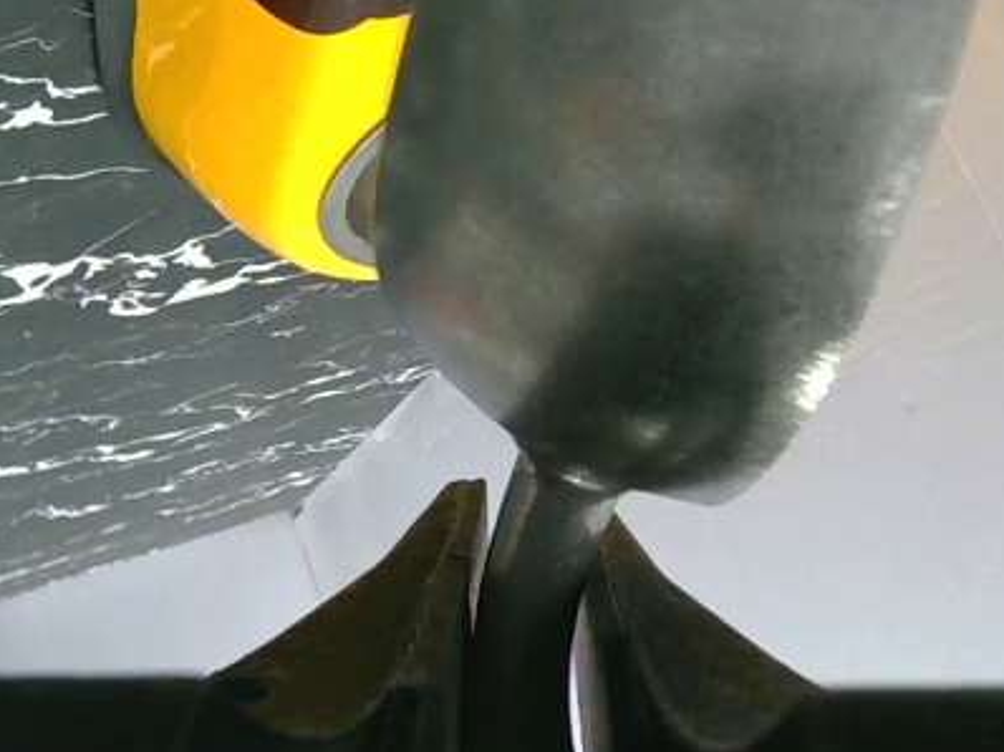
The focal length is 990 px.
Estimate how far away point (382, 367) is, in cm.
57.8
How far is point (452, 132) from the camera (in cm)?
9.5
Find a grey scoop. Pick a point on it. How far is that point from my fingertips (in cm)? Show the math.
Where the fingertips would meet: pixel (526, 510), depth ≈ 14.9 cm
Grey scoop: pixel (684, 104), depth ≈ 8.5 cm
Ahead = object depth - fingertip depth = 8.5 - 14.9 = -6.4 cm
Right of the fingertips ≈ 1.4 cm
Down from the fingertips ≈ -4.3 cm
Distance = √(ahead² + right² + down²) = √((-6.4)² + 1.4² + (-4.3)²) = 7.8 cm
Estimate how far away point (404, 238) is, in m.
0.103
